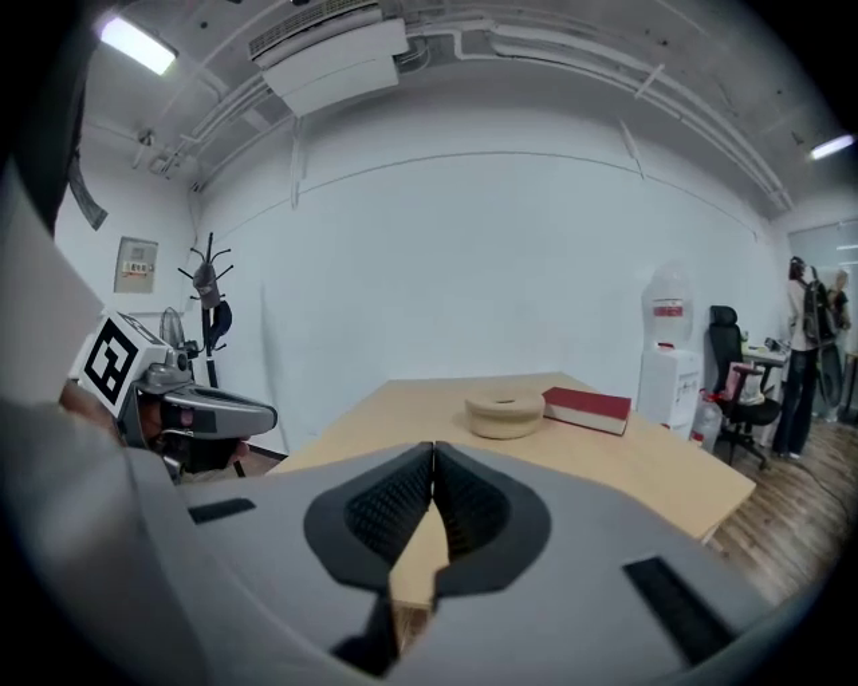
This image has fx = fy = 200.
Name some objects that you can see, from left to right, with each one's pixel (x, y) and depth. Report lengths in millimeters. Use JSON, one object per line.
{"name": "beige round bowl", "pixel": [500, 414], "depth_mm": 476}
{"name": "red book", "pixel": [605, 413], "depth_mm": 432}

